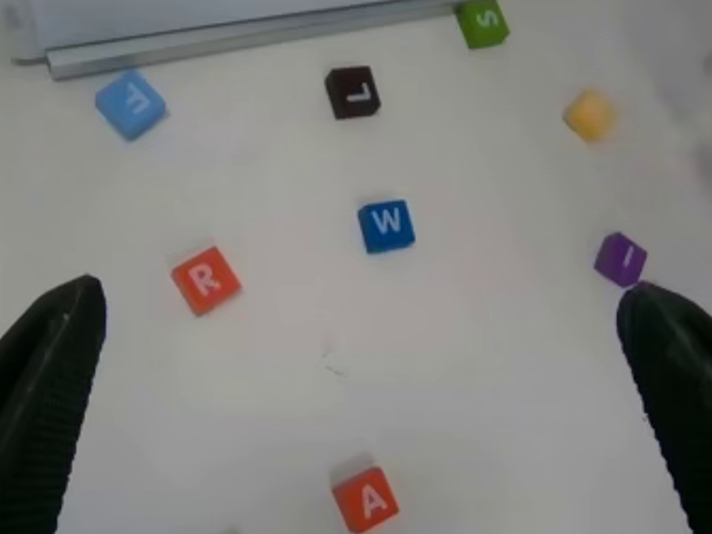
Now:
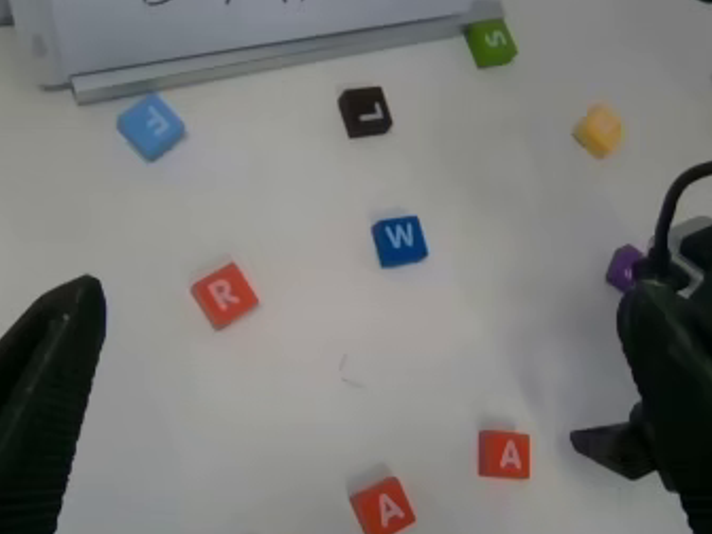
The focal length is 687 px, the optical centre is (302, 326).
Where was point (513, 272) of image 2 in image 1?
[502, 259]
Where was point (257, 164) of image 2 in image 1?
[240, 145]
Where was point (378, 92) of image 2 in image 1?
[366, 72]
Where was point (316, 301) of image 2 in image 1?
[300, 288]
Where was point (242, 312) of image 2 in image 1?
[224, 298]
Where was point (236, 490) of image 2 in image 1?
[216, 481]
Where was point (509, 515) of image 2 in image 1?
[494, 507]
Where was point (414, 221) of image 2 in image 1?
[401, 206]
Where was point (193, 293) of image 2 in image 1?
[174, 278]
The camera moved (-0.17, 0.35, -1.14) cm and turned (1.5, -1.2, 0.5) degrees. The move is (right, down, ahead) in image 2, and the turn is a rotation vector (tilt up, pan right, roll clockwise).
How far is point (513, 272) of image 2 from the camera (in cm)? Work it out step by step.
Same point in image 1: (502, 259)
Lens distortion: small
Without the rotation = (502, 259) rotated by (-1.5, 1.2, -0.5) degrees = (517, 275)
Shift in x = 517 - 513 = 4 px, too small to triangulate
Depth: about 49.4 cm
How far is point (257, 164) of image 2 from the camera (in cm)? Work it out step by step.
Same point in image 1: (240, 145)
Lens distortion: small
Without the rotation = (240, 145) rotated by (-1.5, 1.2, -0.5) degrees = (253, 165)
Shift in x = 253 - 257 = -4 px, too small to triangulate
Depth: about 45.5 cm
